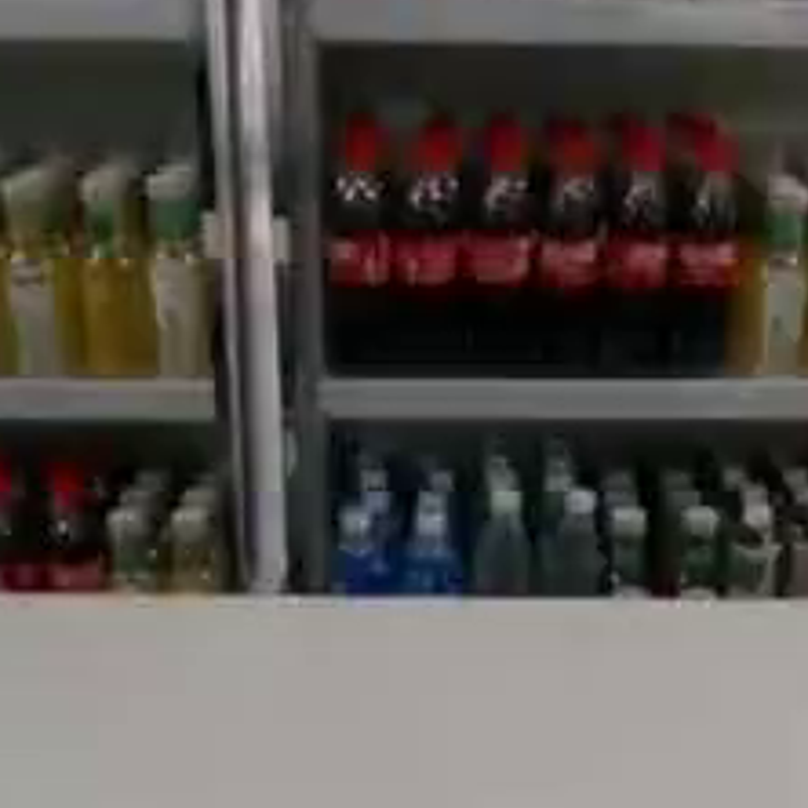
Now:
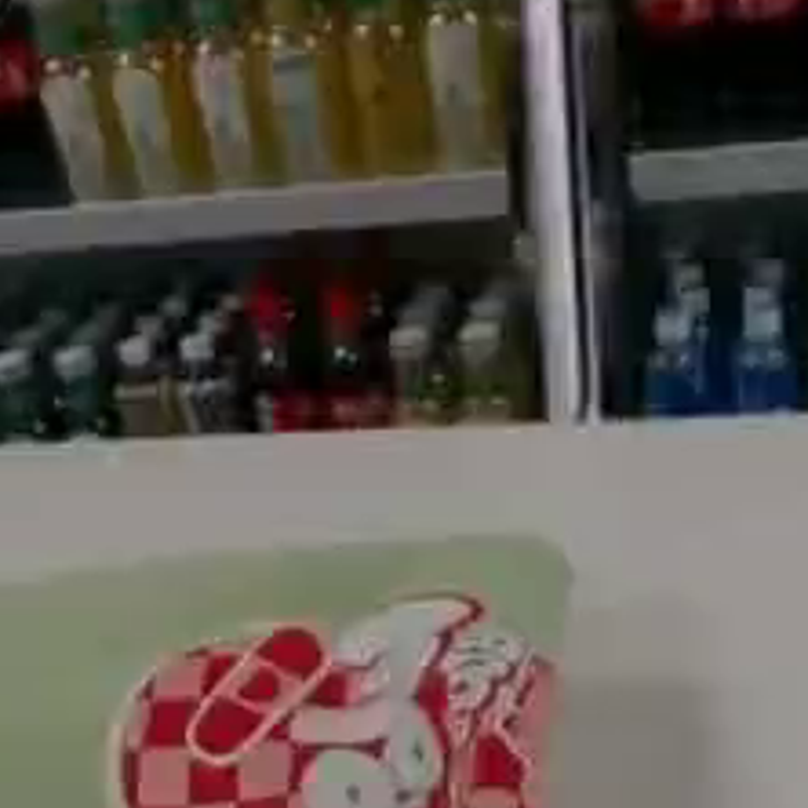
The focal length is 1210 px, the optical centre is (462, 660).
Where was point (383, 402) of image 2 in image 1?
[101, 571]
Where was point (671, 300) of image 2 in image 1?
[356, 498]
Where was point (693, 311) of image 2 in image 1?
[374, 509]
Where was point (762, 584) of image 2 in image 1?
[328, 705]
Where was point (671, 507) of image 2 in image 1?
[278, 654]
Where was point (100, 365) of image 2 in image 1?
out of view
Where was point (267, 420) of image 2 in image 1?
out of view
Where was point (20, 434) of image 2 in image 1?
out of view
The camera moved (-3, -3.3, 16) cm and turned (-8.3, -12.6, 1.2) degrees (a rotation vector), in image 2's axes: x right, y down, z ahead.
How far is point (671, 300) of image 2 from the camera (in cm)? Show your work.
Match in image 1: (356, 498)
Lens distortion: small
Corrected for the turn = (356, 498) rotated by (8.3, 12.6, -1.2) degrees = (619, 312)
Disparity in x = 619 - 671 = -52 px
Pixels from centre = 619 - 462 = 157 px
Depth = (focal length * move right - pixels from centre * move ahead) / disparity = (1210 * (-3) - 157 * 16) / (-52) = (-3630 - 2512) / (-52) = -6142 / (-52) = 118.1 cm
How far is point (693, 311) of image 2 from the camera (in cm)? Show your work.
Match in image 1: (374, 509)
Lens distortion: small
Corrected for the turn = (374, 509) rotated by (8.3, 12.6, -1.2) degrees = (638, 323)
Disparity in x = 638 - 693 = -55 px
Pixels from centre = 638 - 462 = 176 px
Depth = (focal length * move right - pixels from centre * move ahead) / disparity = (1210 * (-3) - 176 * 16) / (-55) = (-3630 - 2816) / (-55) = -6446 / (-55) = 117.2 cm
